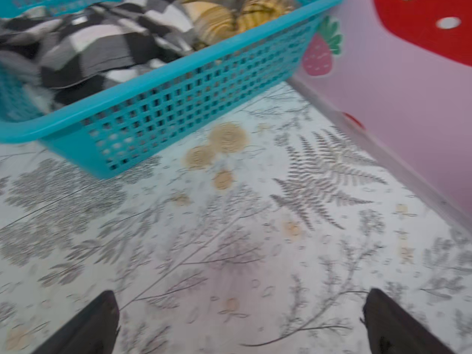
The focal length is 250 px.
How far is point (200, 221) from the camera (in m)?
0.23
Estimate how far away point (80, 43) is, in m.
0.21
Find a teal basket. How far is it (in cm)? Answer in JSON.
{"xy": [109, 130], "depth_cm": 20.6}
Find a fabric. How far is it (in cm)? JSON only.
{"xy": [74, 54], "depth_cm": 20.8}
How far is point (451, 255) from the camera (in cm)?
21.7
